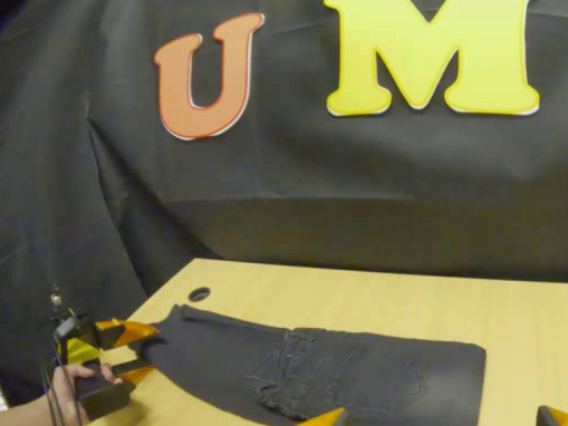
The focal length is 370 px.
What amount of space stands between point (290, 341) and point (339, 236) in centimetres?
26.4

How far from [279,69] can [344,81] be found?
139mm

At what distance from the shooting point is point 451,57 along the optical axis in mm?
481

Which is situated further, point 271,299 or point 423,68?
point 271,299

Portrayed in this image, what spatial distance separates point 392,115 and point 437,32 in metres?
0.179

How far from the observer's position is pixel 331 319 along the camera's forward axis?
0.608 m

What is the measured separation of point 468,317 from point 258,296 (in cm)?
42.8

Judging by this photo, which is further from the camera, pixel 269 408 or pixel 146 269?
pixel 146 269

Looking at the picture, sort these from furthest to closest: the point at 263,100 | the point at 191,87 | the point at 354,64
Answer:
the point at 191,87 → the point at 263,100 → the point at 354,64

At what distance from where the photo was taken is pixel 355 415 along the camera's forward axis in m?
0.381

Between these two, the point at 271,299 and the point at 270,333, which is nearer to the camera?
the point at 270,333

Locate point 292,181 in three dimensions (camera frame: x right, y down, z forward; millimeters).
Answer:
(15, -69, 707)

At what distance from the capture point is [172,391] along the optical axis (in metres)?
0.523

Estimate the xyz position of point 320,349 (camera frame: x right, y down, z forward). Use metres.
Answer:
(0.046, 0.236, 0.521)

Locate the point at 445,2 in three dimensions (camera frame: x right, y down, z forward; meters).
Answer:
(0.200, -0.402, 0.453)

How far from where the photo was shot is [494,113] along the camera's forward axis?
47.3cm

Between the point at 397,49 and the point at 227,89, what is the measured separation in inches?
14.05

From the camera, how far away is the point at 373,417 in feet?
1.211

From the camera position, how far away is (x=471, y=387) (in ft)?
1.191

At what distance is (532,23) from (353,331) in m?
0.647

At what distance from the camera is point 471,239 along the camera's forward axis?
1.910 feet

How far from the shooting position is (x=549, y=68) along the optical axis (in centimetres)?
40.3

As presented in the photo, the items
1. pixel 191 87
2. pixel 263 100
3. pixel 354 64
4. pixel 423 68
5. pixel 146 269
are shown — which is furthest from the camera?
pixel 146 269
